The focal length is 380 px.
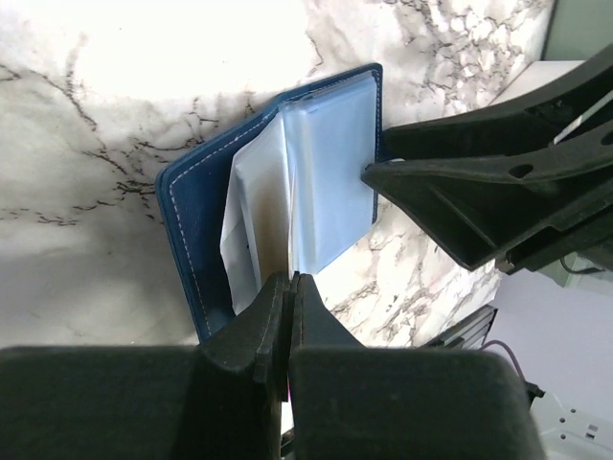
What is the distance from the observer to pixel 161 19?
0.118m

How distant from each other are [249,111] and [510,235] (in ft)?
0.458

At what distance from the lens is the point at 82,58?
0.106m

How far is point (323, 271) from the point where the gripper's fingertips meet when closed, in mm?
96

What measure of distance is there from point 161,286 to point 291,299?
0.069 m

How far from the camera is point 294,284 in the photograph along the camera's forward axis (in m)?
0.127

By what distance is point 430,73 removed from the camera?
257 mm

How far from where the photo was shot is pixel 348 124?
0.623 feet

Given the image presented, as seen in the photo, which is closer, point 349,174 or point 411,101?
point 349,174

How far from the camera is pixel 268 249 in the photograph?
154mm

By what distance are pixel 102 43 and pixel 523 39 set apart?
0.409 meters

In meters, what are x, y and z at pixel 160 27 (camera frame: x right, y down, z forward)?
(-0.048, -0.066, 0.119)

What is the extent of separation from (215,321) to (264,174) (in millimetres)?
66

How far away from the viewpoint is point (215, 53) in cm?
13.6

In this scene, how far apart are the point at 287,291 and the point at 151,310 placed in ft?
0.228

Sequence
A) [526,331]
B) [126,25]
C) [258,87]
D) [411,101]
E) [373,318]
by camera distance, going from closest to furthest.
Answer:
[126,25] < [258,87] < [411,101] < [373,318] < [526,331]

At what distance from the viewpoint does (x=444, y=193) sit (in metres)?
0.198

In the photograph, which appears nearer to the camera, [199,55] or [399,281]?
[199,55]

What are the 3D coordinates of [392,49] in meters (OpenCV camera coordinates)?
(0.048, -0.107, 0.215)

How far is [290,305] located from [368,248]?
0.179 metres

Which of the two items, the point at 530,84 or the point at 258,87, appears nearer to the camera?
the point at 258,87

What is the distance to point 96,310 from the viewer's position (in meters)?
0.136

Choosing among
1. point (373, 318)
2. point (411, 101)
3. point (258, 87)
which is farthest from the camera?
point (373, 318)

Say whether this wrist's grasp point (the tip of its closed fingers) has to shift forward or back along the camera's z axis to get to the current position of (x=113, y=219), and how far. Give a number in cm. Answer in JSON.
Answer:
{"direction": "back", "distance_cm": 2.0}

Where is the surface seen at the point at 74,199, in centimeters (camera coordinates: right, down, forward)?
(-7.4, -1.1, 11.8)

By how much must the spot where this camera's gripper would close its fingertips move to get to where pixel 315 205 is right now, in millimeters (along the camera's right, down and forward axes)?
(10, -34, 42)

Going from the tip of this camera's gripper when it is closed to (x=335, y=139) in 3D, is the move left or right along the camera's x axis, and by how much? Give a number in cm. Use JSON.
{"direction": "right", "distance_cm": 2.0}
